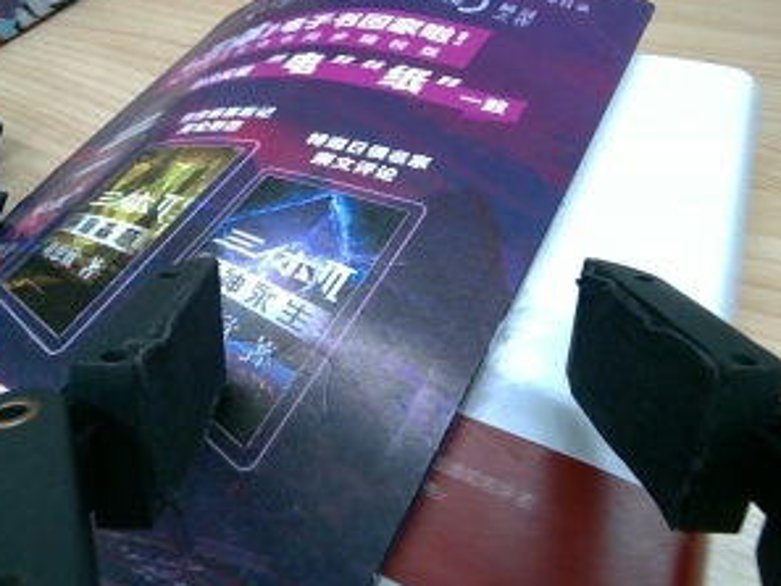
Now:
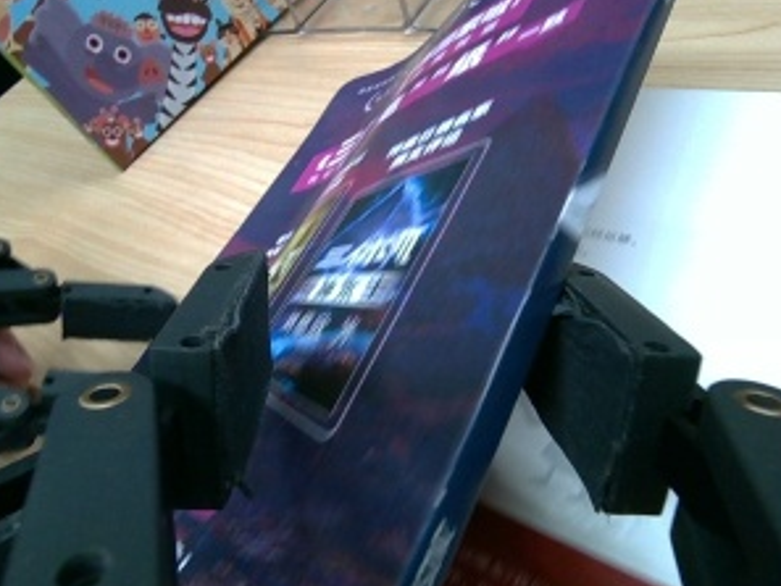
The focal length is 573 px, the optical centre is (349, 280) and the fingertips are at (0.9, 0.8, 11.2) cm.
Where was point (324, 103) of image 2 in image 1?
[214, 28]
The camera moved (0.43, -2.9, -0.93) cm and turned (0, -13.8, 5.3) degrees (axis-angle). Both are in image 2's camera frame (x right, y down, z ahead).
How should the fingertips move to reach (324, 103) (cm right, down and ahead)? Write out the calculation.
Same point in image 1: (214, 28)
Lens distortion: small
Without the rotation = (214, 28) rotated by (0, 13.8, -5.3) degrees = (332, 43)
Shift in y = 43 − 103 = -60 px
Pixels from centre = 43 − 280 = -237 px
Depth = (focal length × move down − pixels from centre × move ahead) / shift = (573 × (-2.9) − (-237) × (-0.93)) / (-60) = (-1661.7 − 220.41) / (-60) = -1882.11 / (-60) = 31.4 cm
Right of the camera = (x − centre x) × depth / focal length = (324 − 349) × 31.4 / 573 = -1.4 cm
Down from the camera = (y − centre y) × depth / focal length = (103 − 280) × 31.4 / 573 = -9.7 cm
From the fingertips = (right, down, depth) − fingertips = (-1.4, -9.7, 31.4) − (0.9, 0.8, 11.2) = (-2.3, -10.5, 20.2) cm
Between the fingers? no
